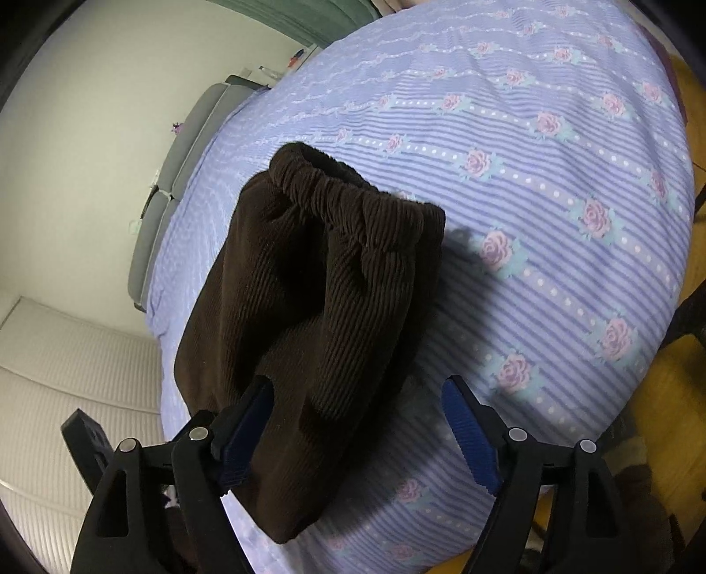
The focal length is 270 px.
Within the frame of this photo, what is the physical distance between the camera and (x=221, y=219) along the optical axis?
62.1 cm

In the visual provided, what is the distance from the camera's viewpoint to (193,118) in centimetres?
129.1

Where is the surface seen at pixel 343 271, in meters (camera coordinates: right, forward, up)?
(-0.006, 0.106, 0.012)

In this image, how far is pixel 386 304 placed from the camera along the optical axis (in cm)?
10.4

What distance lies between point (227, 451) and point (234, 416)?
15 mm

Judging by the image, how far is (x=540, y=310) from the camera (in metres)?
0.116

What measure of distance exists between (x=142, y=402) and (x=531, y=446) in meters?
2.266

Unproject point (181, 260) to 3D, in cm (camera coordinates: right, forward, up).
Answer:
(-90.6, 118.2, 21.2)

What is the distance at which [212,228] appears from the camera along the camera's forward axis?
2.269 feet

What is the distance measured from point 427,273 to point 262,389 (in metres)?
0.087

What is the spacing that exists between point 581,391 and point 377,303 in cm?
10.8

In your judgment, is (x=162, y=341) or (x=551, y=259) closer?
(x=551, y=259)

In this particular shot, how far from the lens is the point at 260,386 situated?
0.099 m

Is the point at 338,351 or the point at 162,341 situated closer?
the point at 338,351

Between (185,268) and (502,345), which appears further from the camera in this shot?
(185,268)

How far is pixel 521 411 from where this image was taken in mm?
110

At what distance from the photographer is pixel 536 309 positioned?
0.386 ft

